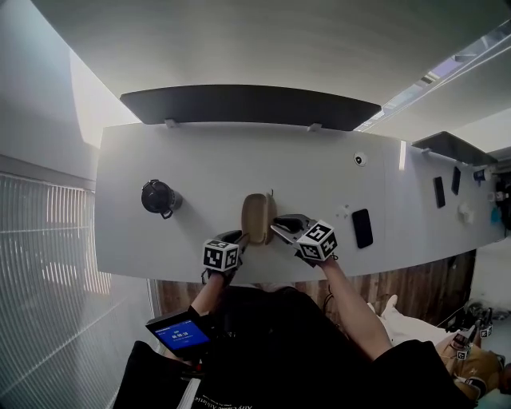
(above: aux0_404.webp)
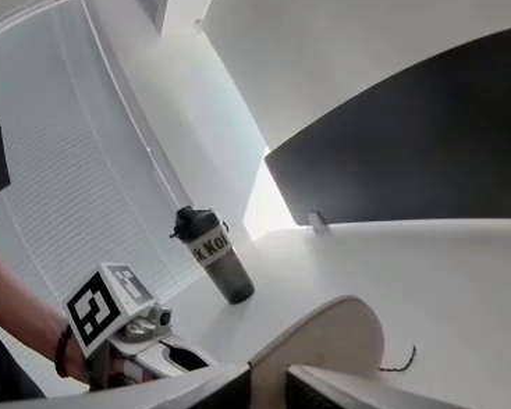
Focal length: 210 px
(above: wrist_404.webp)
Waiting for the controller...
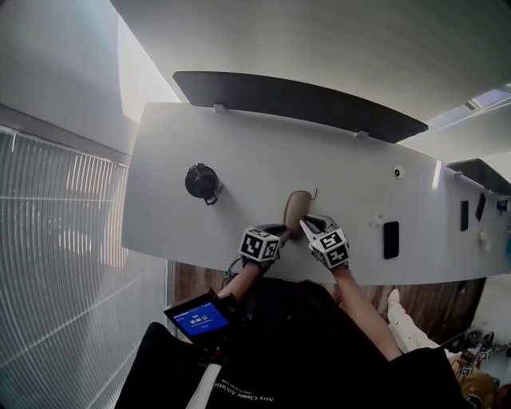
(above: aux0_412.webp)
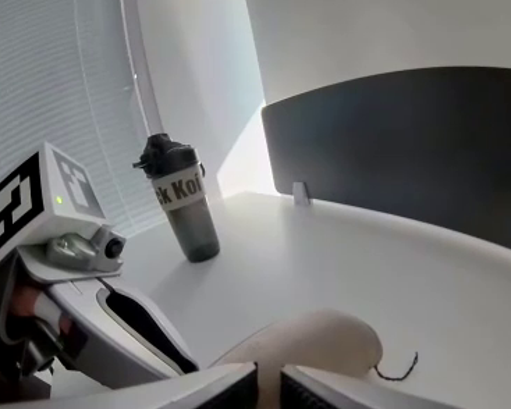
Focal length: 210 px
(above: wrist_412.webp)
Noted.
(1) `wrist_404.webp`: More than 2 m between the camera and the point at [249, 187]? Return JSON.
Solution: {"value": false}
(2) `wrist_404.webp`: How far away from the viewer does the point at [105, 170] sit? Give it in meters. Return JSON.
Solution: {"value_m": 0.691}
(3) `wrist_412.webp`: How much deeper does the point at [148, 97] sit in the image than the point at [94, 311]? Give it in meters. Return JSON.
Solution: {"value_m": 0.534}
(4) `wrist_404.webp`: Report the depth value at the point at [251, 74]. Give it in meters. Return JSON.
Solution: {"value_m": 0.747}
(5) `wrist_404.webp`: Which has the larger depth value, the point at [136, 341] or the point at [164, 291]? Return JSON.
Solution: {"value": "point at [164, 291]"}
